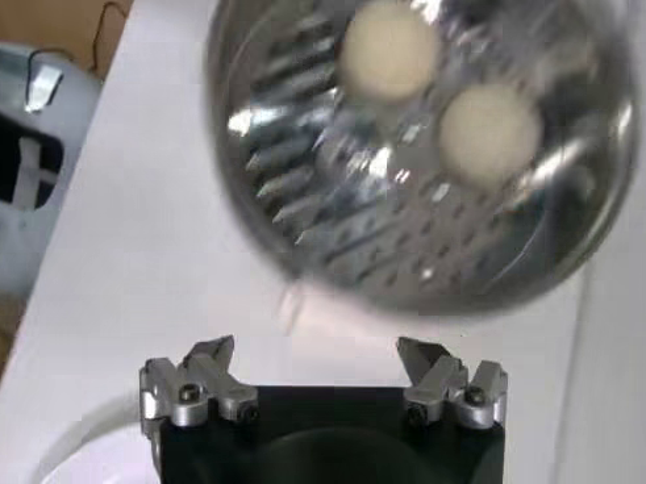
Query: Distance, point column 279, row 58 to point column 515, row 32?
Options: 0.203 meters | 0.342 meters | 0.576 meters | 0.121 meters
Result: 0.203 meters
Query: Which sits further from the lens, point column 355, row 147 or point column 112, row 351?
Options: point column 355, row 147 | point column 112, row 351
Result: point column 112, row 351
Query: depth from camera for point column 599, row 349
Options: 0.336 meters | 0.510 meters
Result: 0.510 meters
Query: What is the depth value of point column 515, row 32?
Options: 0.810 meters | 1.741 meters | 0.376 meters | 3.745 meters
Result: 0.376 meters
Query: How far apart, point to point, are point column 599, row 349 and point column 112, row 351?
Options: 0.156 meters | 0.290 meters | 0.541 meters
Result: 0.541 meters
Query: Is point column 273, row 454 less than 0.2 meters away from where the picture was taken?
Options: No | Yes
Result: Yes
